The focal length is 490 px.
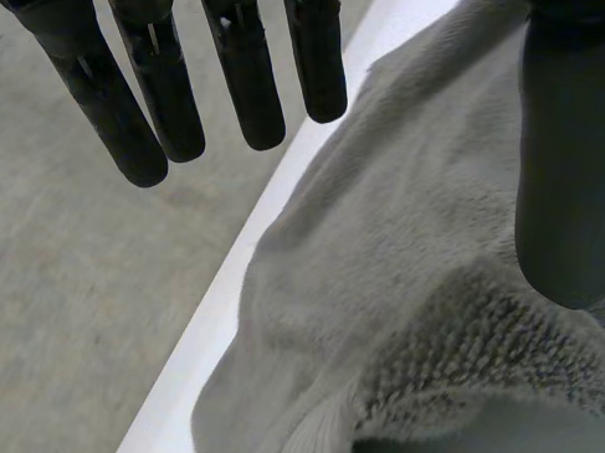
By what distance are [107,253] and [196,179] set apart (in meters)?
0.174

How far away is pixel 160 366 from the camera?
0.702 metres

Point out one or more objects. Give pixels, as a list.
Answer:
- bunched towel [406,305]

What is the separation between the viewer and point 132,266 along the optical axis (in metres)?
0.704

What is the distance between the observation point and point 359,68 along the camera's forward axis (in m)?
0.731

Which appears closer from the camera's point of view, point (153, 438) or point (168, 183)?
point (153, 438)

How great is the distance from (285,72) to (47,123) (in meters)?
0.391

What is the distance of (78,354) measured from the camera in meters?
0.658

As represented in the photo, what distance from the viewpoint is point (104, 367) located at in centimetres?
67.0

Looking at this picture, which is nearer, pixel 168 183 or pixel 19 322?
pixel 19 322

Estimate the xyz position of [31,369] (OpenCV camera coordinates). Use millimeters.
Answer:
(-353, 187, 631)

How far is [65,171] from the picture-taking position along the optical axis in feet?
2.235

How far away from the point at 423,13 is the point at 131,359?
0.606m

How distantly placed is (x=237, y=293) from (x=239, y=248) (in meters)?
0.129

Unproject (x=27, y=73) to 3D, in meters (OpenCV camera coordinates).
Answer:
(-0.379, -0.211, 0.677)

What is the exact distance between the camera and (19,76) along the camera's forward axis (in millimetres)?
672

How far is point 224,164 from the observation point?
78.7 cm
